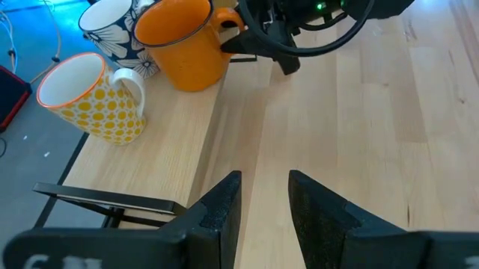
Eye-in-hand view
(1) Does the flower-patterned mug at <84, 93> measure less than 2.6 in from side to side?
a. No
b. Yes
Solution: a
